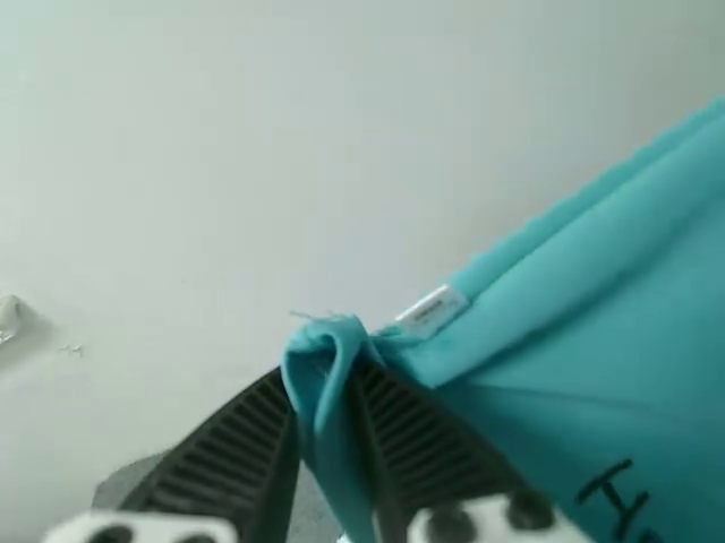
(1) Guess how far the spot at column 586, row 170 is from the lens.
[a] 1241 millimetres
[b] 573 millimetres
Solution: b
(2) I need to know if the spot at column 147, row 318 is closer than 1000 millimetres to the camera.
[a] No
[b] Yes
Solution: b
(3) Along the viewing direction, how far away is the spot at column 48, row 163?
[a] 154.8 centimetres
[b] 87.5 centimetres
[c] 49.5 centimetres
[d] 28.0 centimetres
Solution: c
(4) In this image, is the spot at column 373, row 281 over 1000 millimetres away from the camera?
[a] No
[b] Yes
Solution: a
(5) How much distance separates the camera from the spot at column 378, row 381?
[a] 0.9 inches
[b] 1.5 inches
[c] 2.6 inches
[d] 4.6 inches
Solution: d
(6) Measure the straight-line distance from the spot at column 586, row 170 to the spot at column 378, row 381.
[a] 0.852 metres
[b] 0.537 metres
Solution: b
